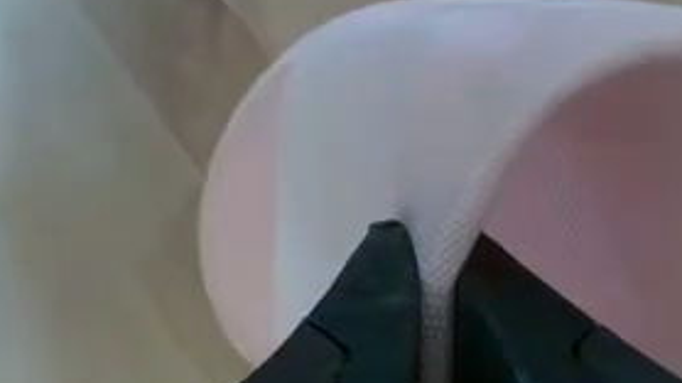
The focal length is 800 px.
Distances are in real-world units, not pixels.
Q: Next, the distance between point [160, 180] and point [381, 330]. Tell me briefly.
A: Just about 22.9 centimetres.
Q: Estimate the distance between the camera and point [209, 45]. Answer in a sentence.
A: Its depth is about 28.0 centimetres.
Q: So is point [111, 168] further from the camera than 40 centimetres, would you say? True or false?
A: false
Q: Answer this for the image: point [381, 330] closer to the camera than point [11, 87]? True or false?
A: true
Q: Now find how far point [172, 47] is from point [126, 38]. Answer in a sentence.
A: That's roughly 2.6 centimetres.
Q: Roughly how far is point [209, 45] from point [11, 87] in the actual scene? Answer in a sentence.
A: The distance is about 11.2 centimetres.
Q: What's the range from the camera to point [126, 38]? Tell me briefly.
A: Roughly 30.3 centimetres.
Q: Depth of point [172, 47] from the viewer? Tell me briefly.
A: Close to 28.9 centimetres.
